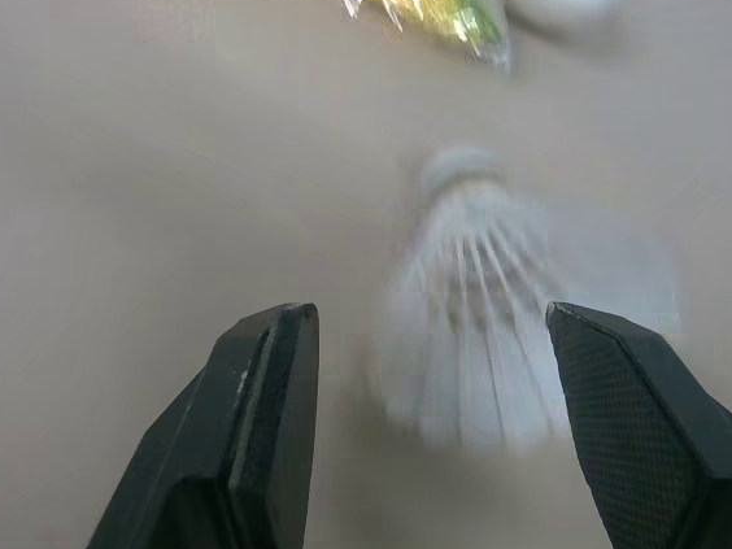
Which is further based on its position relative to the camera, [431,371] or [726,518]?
[431,371]

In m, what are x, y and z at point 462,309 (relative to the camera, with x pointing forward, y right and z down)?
(0.140, 0.027, 0.010)

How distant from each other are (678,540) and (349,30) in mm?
202

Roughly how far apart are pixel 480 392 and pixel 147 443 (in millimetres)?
79

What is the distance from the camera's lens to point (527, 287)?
5.78 inches

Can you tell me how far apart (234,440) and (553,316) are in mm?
74

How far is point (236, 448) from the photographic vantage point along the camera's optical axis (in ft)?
0.20

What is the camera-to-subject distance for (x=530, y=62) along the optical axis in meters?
0.22

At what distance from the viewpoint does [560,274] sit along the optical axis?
150 millimetres

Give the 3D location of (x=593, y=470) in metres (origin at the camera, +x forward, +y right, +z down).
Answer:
(0.082, 0.038, 0.032)

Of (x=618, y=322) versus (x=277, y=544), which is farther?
(x=618, y=322)

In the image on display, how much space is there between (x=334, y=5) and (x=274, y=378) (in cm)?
19.6

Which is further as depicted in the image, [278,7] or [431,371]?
[278,7]

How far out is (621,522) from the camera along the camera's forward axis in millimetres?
73

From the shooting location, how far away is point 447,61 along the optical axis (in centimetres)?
20.7

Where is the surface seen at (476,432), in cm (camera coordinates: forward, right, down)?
(10.8, 2.4, 3.4)

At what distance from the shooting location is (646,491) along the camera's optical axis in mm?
67

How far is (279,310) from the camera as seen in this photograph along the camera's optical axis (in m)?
0.08

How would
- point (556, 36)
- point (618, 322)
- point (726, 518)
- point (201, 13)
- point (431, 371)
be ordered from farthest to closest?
1. point (556, 36)
2. point (201, 13)
3. point (431, 371)
4. point (618, 322)
5. point (726, 518)

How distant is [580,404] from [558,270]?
70 mm

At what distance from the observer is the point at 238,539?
0.06 metres

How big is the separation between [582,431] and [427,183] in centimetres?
9.3

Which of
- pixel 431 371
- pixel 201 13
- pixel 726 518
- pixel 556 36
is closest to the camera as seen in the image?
pixel 726 518
